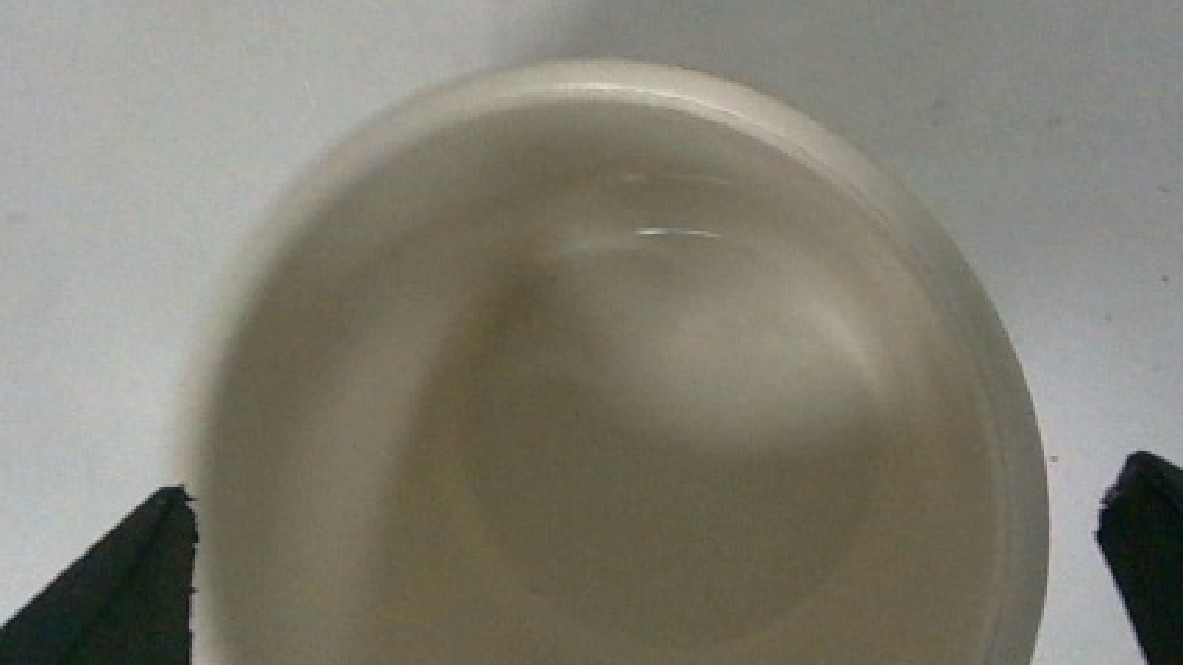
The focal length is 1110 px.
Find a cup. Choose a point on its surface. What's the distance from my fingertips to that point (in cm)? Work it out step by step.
Where the fingertips would meet: pixel (600, 493), depth ~ 10.0 cm
Cup: pixel (619, 468), depth ~ 19.6 cm
Ahead = object depth - fingertip depth = 19.6 - 10.0 = 9.6 cm
Right of the fingertips ~ 1.1 cm
Down from the fingertips ~ 1.7 cm
Distance = sqrt(ahead**2 + right**2 + down**2) = sqrt(9.6**2 + 1.1**2 + 1.7**2) = 9.8 cm
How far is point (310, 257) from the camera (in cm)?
13.0
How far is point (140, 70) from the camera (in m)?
0.235
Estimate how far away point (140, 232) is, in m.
0.232
